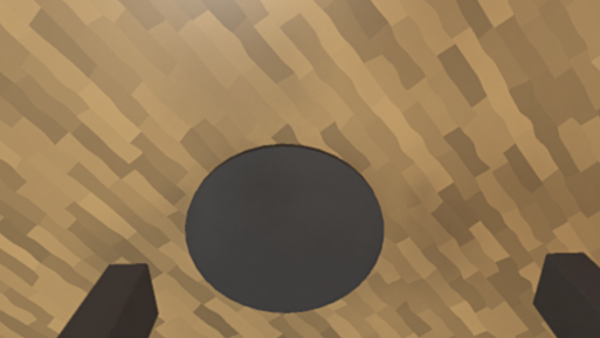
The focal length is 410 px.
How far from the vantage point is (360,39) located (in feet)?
0.538

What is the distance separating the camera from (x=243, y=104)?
176 mm

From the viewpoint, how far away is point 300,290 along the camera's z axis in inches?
8.48

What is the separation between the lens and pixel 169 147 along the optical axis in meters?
0.184

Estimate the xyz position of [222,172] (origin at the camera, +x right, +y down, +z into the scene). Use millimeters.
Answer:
(-35, 2, 185)

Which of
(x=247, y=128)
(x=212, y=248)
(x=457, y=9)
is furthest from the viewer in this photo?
(x=212, y=248)

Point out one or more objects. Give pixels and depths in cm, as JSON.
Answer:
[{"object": "coaster", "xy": [284, 228], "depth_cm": 19.9}]

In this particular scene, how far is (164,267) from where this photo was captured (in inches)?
8.39

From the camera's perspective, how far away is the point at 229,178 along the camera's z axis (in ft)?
0.612

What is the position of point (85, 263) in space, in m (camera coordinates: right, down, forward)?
(-0.109, 0.048, 0.212)

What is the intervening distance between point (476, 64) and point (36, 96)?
185 mm

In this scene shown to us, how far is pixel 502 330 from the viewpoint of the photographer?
0.771 ft

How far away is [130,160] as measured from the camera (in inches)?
7.36

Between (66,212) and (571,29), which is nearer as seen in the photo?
(571,29)

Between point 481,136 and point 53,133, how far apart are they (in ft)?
0.623

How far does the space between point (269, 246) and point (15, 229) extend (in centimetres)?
12.3

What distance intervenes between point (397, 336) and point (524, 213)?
9.9 centimetres

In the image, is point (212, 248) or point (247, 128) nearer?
point (247, 128)
